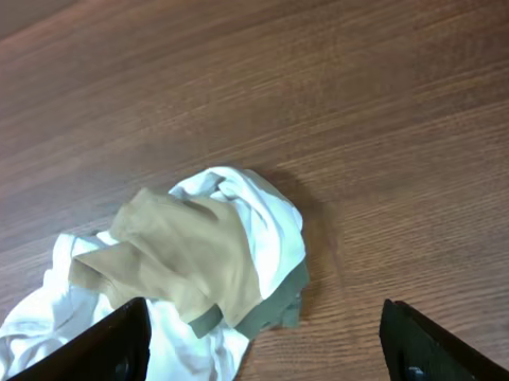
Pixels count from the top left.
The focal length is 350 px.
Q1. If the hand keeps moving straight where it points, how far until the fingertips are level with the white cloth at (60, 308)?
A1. roughly 4.7 inches

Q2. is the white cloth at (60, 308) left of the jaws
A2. yes

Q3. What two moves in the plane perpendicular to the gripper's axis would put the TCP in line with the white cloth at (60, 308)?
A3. left 6.2 inches; down 4.5 inches

